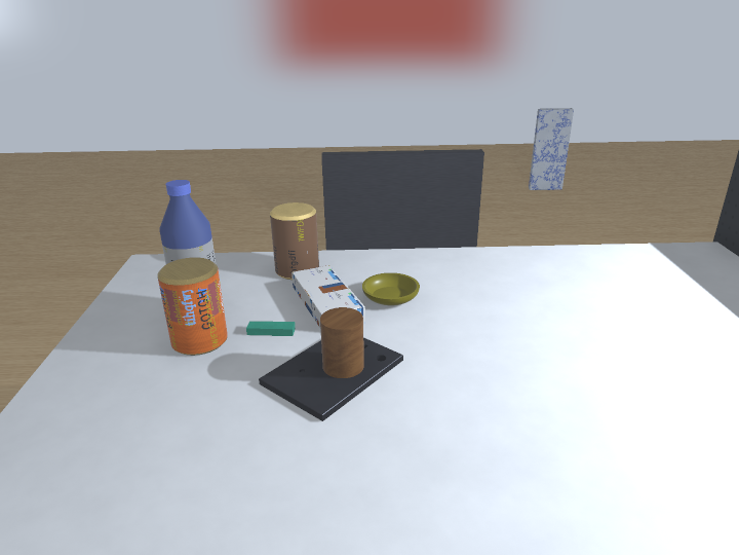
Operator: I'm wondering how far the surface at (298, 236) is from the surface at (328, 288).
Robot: 11 centimeters
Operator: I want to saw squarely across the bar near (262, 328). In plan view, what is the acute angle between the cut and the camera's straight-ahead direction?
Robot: 3°
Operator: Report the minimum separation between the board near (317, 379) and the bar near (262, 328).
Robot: 5 centimeters
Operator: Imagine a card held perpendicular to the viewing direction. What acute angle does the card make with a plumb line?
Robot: 27°
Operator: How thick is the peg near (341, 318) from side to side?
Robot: 5 centimeters
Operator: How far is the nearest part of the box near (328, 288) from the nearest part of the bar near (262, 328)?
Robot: 3 centimeters
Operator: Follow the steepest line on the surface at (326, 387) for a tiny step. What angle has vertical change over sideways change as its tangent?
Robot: 0°
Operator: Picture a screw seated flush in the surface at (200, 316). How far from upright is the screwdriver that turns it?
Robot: 90°
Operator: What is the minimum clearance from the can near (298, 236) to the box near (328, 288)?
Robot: 2 centimeters
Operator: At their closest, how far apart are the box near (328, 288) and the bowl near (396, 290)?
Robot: 2 centimeters
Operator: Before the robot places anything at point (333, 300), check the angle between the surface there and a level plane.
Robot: 0°
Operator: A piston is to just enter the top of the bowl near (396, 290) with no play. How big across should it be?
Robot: 8 centimeters
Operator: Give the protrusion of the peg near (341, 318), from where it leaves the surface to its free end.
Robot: 7 centimeters
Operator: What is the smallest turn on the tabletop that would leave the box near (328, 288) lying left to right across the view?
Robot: 67°
